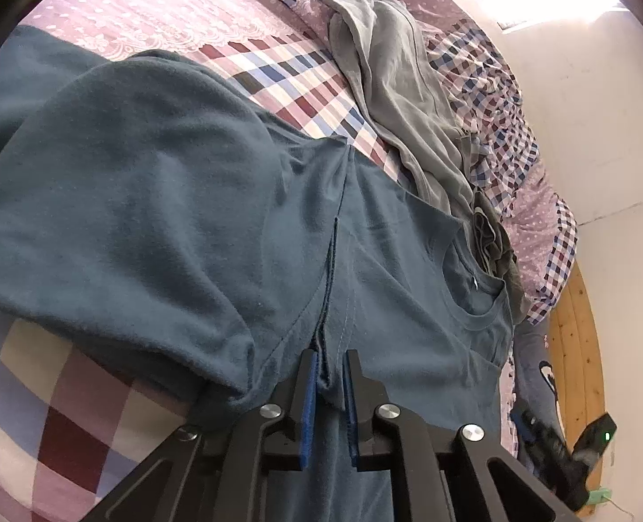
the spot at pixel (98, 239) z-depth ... 6.6 cm
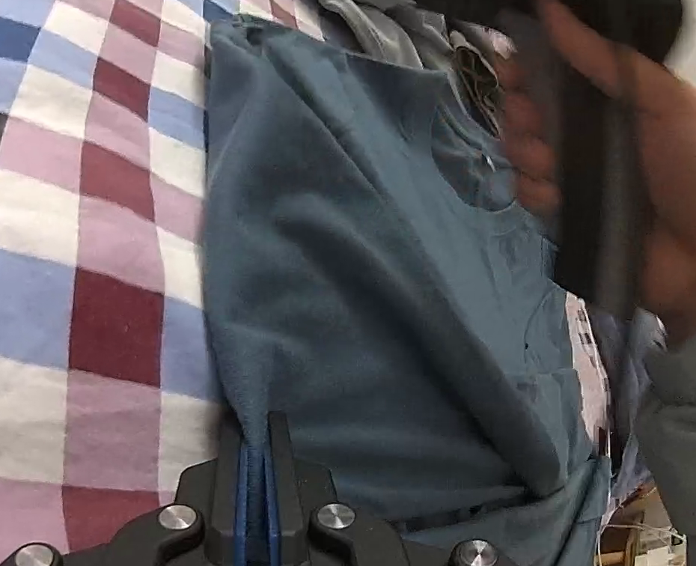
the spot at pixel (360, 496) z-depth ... 14.3 cm
